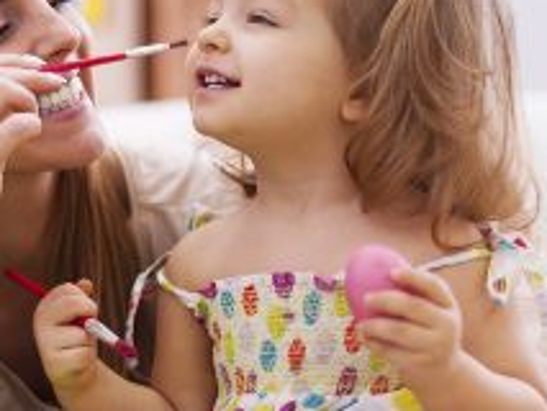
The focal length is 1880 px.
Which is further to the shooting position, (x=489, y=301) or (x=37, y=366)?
(x=37, y=366)

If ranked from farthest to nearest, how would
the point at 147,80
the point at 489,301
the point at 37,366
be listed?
the point at 147,80, the point at 37,366, the point at 489,301

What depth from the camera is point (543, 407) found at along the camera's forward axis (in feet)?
4.81

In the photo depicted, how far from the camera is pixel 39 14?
175 centimetres

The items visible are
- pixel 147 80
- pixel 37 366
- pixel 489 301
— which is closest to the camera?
pixel 489 301

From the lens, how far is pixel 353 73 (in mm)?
1608

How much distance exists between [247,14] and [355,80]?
108 mm

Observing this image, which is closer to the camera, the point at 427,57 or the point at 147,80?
the point at 427,57

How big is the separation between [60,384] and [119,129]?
1.12 m

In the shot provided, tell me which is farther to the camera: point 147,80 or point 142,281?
point 147,80

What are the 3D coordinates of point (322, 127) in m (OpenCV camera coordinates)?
(0.04, -0.07, 1.62)

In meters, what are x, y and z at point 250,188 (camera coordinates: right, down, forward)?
(-0.02, -0.02, 1.79)

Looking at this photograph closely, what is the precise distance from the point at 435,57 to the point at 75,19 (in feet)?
1.28

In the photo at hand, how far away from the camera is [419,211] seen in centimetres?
162

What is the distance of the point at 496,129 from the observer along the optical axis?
1668 mm

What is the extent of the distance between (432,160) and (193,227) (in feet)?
0.98

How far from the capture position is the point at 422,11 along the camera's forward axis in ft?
5.17

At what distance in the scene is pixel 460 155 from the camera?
5.25ft

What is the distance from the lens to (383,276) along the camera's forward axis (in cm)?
129

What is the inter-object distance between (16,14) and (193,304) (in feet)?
1.11

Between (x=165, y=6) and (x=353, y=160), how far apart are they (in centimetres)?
279

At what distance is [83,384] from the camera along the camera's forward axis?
1.55 m

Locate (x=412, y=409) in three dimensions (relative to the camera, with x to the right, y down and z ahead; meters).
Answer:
(0.11, 0.17, 1.55)
